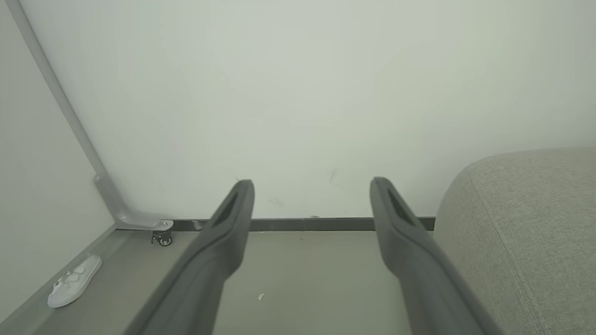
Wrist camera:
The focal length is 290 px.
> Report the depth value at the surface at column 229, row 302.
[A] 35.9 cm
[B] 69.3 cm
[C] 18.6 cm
B
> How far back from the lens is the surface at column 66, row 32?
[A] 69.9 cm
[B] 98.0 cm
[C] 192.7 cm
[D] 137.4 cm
A
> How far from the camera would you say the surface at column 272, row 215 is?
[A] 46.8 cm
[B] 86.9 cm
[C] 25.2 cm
B
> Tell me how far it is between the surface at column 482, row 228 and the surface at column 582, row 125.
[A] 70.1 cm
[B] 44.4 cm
B
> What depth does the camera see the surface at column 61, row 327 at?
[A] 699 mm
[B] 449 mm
A
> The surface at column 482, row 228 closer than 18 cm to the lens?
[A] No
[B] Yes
A
